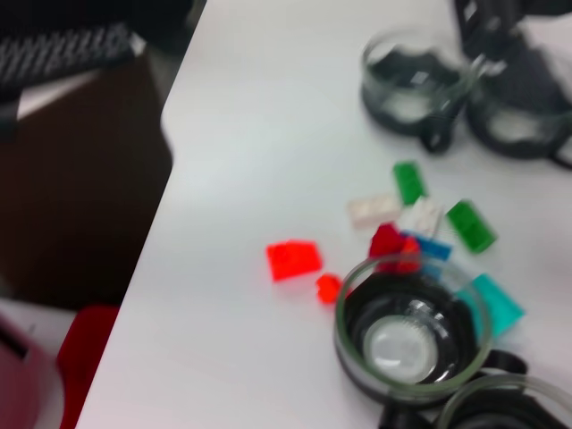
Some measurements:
The length of the green block at (x=469, y=223) is about 3 centimetres.
